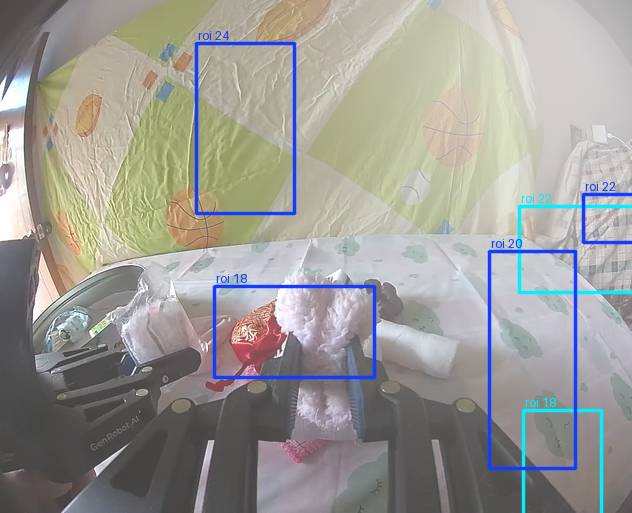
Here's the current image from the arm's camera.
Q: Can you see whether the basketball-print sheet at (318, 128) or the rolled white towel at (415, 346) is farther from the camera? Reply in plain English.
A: The farther one is the basketball-print sheet.
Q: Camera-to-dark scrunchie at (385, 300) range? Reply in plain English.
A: It's 247 millimeters away.
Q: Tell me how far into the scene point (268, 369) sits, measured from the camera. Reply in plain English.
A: That's 89 millimeters.
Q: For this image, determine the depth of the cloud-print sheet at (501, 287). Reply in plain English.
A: Maybe 272 millimeters.
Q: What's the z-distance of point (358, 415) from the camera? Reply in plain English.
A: Around 65 millimeters.
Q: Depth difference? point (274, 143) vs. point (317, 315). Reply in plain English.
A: Around 301 millimeters, I think.
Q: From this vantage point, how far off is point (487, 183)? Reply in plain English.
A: The depth is 405 millimeters.
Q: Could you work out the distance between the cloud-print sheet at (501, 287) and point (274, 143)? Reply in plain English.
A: ~431 millimeters
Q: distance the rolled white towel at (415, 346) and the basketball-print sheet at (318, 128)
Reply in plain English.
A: It comes to 378 millimeters.
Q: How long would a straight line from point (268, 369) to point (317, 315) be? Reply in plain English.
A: Roughly 34 millimeters in a straight line.
